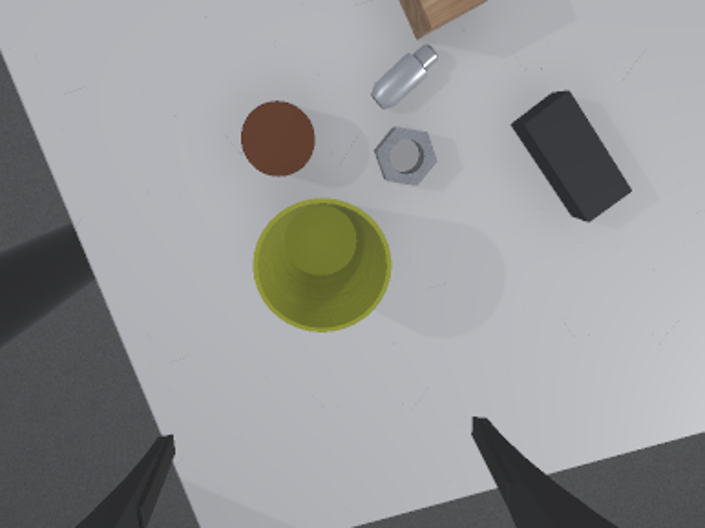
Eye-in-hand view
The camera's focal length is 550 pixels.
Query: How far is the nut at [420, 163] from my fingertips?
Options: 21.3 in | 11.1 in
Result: 11.1 in
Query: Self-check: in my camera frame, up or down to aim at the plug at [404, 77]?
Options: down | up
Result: up
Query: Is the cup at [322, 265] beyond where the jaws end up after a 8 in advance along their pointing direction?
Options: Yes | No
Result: Yes
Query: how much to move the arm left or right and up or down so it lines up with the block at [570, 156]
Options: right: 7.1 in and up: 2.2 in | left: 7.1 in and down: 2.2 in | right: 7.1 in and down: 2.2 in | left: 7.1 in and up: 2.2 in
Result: right: 7.1 in and up: 2.2 in
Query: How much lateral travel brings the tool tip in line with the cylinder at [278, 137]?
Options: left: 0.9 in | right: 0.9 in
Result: left: 0.9 in
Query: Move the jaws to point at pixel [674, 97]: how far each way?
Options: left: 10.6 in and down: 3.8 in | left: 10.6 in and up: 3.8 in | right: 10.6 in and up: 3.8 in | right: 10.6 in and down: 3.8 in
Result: right: 10.6 in and up: 3.8 in
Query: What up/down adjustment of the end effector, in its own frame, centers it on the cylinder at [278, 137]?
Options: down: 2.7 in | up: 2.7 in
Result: up: 2.7 in
